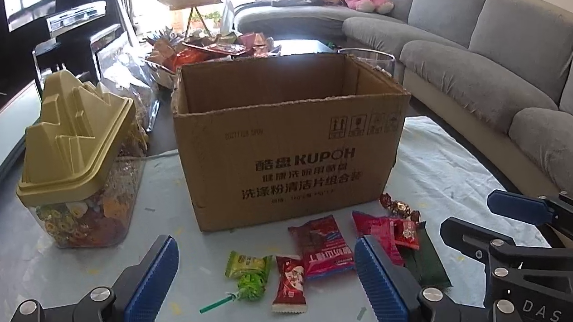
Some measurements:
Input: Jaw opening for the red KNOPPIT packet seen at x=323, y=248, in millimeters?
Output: 46
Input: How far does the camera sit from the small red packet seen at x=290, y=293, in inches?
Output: 9.0
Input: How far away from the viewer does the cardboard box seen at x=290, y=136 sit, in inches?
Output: 9.7
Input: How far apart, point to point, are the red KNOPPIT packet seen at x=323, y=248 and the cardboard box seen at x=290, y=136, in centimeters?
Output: 11.5
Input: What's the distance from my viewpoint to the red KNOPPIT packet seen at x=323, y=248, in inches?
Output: 10.4
